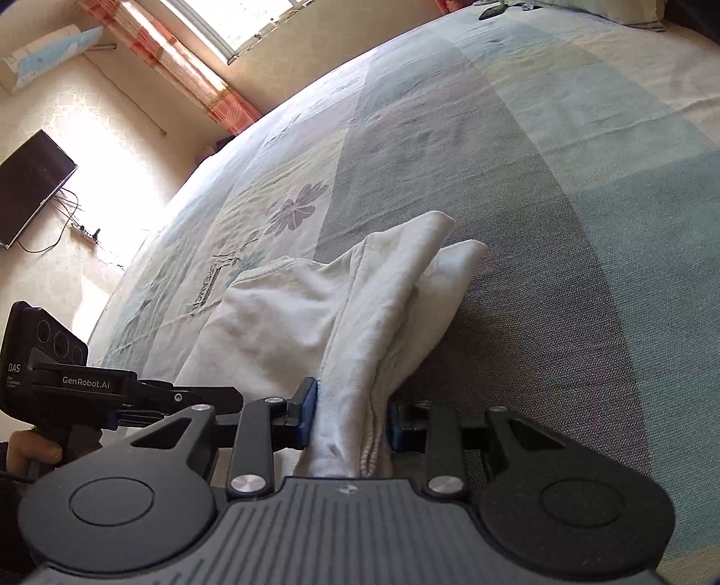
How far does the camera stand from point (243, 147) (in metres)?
1.076

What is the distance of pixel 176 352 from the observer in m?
0.413

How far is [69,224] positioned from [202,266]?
1.713 meters

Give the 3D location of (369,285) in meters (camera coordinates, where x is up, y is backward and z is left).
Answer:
(0.011, -0.163, -0.010)

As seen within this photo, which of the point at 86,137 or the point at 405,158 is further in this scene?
the point at 86,137

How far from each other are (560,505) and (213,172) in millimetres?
1343

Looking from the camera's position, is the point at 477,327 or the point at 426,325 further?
the point at 477,327

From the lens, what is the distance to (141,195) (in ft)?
6.256

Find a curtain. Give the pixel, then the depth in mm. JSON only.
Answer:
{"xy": [180, 58], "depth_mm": 1725}

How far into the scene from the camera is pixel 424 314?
0.146 m

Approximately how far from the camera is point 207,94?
6.481 ft

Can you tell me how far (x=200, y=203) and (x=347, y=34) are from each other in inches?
72.35

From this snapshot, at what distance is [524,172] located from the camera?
0.225 metres

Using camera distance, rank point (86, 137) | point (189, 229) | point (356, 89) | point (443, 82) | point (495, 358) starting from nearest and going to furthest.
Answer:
point (495, 358) < point (443, 82) < point (356, 89) < point (189, 229) < point (86, 137)

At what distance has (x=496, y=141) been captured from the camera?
0.884 ft

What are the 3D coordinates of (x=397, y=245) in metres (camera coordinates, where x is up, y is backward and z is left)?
(0.033, -0.169, -0.025)

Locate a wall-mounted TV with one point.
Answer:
(32,189)

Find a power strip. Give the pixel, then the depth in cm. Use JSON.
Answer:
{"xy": [83, 231], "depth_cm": 147.6}

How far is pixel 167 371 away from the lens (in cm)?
39.5

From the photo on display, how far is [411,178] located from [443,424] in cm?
28.6
